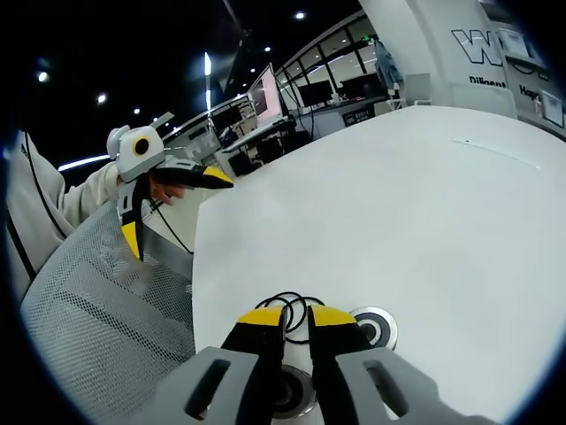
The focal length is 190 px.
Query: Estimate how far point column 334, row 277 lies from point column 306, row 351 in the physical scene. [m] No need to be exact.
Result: ~0.07 m
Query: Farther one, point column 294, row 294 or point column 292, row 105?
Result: point column 292, row 105
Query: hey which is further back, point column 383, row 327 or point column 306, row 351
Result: point column 306, row 351
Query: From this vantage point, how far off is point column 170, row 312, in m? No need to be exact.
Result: ~0.18 m
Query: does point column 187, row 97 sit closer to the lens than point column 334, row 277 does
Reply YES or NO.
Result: NO
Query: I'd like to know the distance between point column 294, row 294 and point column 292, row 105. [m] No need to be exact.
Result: ~5.45 m
